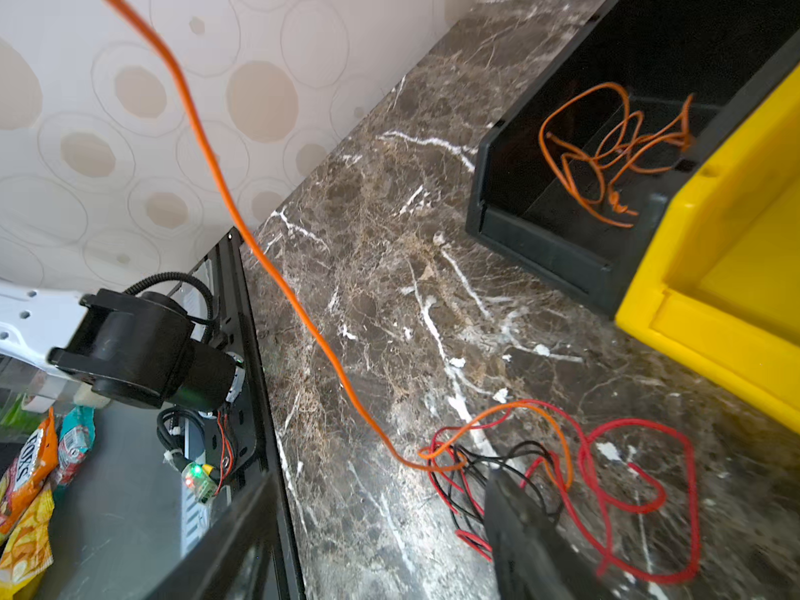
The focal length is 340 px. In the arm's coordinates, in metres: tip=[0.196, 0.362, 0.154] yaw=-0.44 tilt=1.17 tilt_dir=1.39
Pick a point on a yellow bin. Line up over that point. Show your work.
Yellow bin: at (742, 298)
Going straight down, the gripper lands at: (507, 522)
Error right in the image ≈ 0.145 m
Error up in the image ≈ 0.087 m
Image right, in the arm's axes = (cos(yaw), sin(yaw)) = (cos(-0.44), sin(-0.44)) = (0.905, -0.426)
Image up, in the arm's axes = (-sin(yaw), cos(yaw)) = (0.426, 0.905)
Move = error right × image right + error up × image up = 0.145 × (0.905, -0.426) + 0.087 × (0.426, 0.905) = (0.168, 0.017) m
New position = tip + move = (0.196, 0.362) + (0.168, 0.017) = (0.364, 0.379) m
Length of the move = √(0.168² + 0.017²) = 0.169 m
Lined up already (within 0.02 m)? 0.169 ≥ 0.02, so no
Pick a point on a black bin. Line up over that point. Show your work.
Black bin: at (718, 51)
Going straight down, the gripper lands at: (507, 522)
Error right in the image ≈ 0.194 m
Error up in the image ≈ 0.223 m
Image right, in the arm's axes = (cos(yaw), sin(yaw)) = (cos(-0.44), sin(-0.44)) = (0.905, -0.426)
Image up, in the arm's axes = (-sin(yaw), cos(yaw)) = (0.426, 0.905)
Move = error right × image right + error up × image up = 0.194 × (0.905, -0.426) + 0.223 × (0.426, 0.905) = (0.271, 0.119) m
New position = tip + move = (0.196, 0.362) + (0.271, 0.119) = (0.467, 0.481) m
Length of the move = √(0.271² + 0.119²) = 0.296 m
Lined up already (within 0.02 m)? 0.296 ≥ 0.02, so no
